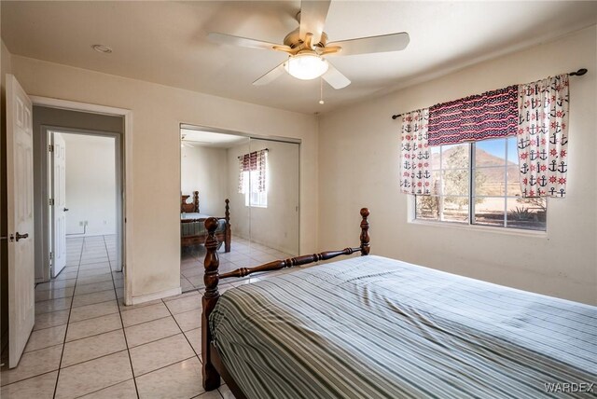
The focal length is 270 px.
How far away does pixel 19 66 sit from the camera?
243 centimetres

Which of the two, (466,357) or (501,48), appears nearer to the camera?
(466,357)

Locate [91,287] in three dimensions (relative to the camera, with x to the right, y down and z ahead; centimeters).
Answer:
(-264, 113, 341)

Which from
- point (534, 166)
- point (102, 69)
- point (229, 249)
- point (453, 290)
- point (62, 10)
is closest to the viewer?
point (453, 290)

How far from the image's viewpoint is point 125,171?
9.50 feet

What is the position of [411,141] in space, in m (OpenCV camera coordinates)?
(1.32, -0.68, 3.11)

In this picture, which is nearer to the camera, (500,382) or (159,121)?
(500,382)

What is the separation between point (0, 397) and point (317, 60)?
9.36ft

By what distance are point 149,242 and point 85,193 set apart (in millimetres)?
5536

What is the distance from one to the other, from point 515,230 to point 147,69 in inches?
152

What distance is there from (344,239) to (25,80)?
400cm

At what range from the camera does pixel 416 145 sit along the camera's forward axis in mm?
3064

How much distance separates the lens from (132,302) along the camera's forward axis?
9.61 ft

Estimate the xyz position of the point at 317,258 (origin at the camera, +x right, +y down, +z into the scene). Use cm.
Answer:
(15, 46, 207)

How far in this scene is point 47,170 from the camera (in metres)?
3.63

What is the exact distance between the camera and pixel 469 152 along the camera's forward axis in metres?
2.79

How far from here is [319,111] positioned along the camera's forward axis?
13.9ft

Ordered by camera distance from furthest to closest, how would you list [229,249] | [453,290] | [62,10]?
[229,249] > [62,10] > [453,290]

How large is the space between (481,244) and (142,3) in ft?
11.2

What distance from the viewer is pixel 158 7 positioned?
5.88 ft

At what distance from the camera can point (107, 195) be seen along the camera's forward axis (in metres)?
7.24

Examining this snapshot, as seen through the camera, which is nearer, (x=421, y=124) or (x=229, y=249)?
(x=421, y=124)

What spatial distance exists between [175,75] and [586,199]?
12.6 feet
